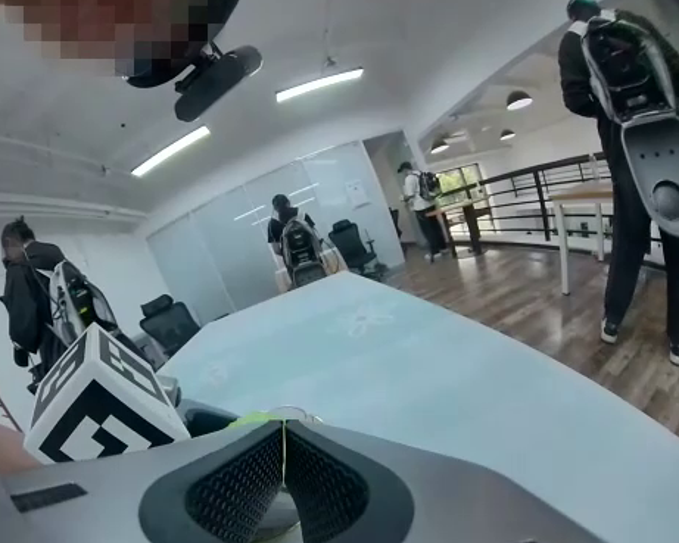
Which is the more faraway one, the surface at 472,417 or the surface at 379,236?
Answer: surface at 379,236
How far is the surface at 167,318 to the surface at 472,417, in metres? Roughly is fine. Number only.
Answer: 2.2
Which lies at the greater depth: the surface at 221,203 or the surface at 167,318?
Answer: surface at 221,203
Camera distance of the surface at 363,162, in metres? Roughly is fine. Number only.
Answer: 3.6
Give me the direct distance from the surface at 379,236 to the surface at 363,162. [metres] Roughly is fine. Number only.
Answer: 1.2
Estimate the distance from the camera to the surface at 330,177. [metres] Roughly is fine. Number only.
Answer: 3.5
